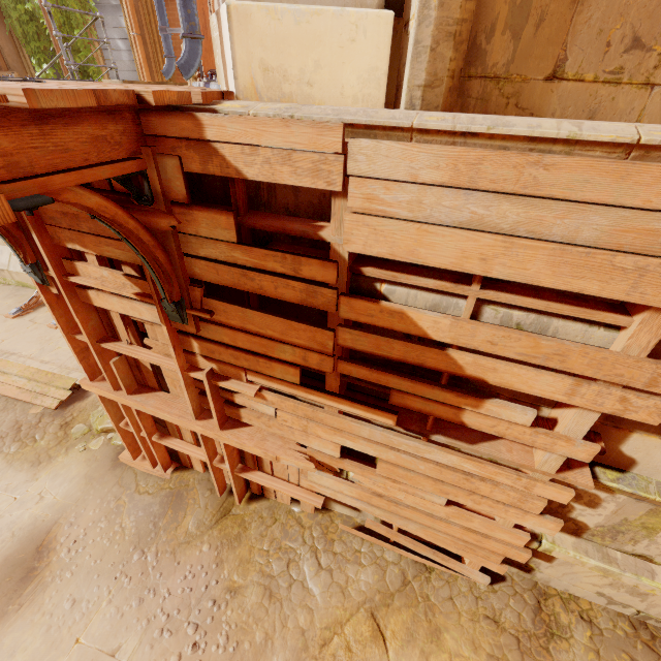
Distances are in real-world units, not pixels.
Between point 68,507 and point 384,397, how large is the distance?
510cm

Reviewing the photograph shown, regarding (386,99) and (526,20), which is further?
(386,99)

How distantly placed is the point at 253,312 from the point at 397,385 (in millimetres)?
1227

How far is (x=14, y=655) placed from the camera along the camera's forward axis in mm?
3404

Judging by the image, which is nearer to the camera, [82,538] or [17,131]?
[17,131]

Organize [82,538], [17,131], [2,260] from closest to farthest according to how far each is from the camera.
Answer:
[17,131] < [82,538] < [2,260]

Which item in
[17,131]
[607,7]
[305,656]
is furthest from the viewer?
[305,656]

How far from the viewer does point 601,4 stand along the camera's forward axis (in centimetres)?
209

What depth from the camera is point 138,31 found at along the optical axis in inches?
415

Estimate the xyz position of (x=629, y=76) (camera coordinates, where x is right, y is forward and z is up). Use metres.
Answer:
(2.11, 2.33, 1.79)

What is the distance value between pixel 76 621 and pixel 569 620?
5.19m

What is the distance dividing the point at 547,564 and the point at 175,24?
16.0m

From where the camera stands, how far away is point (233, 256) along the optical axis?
233cm

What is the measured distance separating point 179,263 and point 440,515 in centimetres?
324

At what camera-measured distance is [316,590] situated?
12.3ft

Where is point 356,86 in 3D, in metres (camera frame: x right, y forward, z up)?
(0.19, 2.39, 1.77)

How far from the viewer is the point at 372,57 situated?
2.30 metres

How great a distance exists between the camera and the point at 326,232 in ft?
6.72

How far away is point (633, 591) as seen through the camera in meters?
3.11

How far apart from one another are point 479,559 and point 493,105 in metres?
4.05

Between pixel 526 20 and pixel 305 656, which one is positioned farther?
pixel 305 656

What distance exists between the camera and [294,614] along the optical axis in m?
3.61

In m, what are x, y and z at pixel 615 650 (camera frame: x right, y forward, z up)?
(2.70, 3.13, -3.03)
